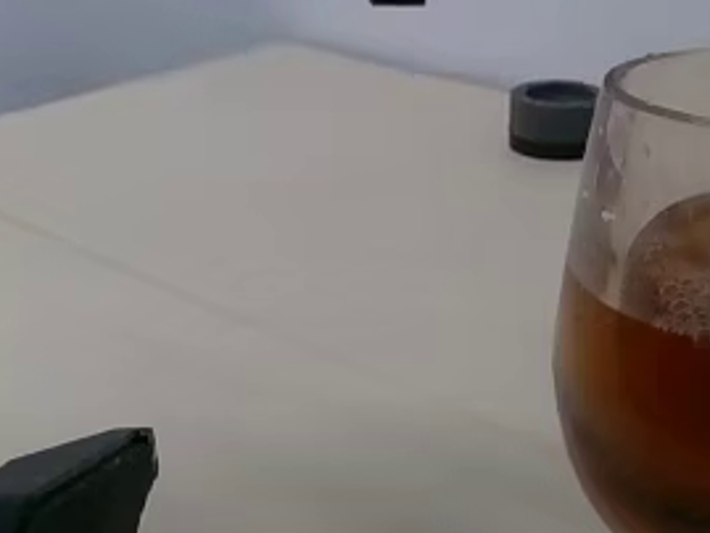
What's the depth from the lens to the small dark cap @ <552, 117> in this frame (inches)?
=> approx. 24.5 in
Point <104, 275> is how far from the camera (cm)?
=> approx. 51.6 cm
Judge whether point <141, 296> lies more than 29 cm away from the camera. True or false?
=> true
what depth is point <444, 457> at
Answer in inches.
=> approx. 14.1 in
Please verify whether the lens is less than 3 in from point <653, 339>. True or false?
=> false
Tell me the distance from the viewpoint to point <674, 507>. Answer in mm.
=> approx. 163 mm
